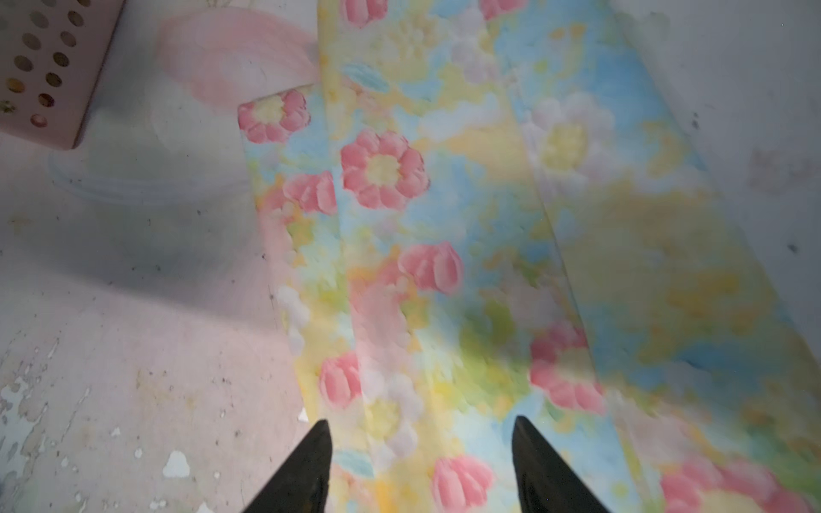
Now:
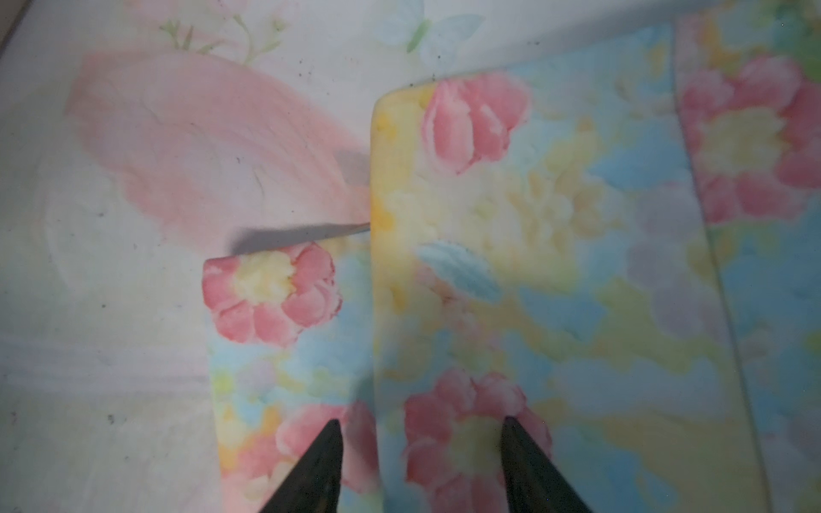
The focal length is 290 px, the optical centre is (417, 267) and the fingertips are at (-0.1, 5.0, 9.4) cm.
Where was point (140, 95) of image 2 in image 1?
[192, 38]
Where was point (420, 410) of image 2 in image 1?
[348, 152]
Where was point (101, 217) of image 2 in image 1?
[180, 109]
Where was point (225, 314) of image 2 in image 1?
[250, 130]
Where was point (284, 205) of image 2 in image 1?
[278, 81]
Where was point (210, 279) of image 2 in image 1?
[241, 114]
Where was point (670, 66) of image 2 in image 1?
out of view
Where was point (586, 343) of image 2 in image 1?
[434, 102]
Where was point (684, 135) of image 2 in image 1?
out of view
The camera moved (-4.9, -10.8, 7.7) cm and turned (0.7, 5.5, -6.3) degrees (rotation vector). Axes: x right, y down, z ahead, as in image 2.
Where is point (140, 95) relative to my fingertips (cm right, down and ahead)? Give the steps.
Same point in image 1: (192, 38)
Lens distortion: small, but non-square pixels can throw off triangulation
Depth ~ 12.9 cm
Right of the camera ~ -12.4 cm
Down from the camera ~ -7.2 cm
From the fingertips = (right, down, depth) - fingertips = (-12.4, -7.2, 12.9) - (-0.1, 5.0, 9.4) = (-12.3, -12.2, 3.5) cm
Between the fingers? no
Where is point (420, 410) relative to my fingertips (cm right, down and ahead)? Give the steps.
Same point in image 1: (348, 152)
Lens distortion: small, but non-square pixels can throw off triangulation
Depth ~ 9.4 cm
Right of the camera ~ 0.1 cm
Down from the camera ~ 4.3 cm
From the fingertips = (right, down, depth) - fingertips = (0.1, 4.3, 9.4) - (-0.1, 5.0, 9.4) = (0.2, -0.7, 0.0) cm
Between the fingers? yes
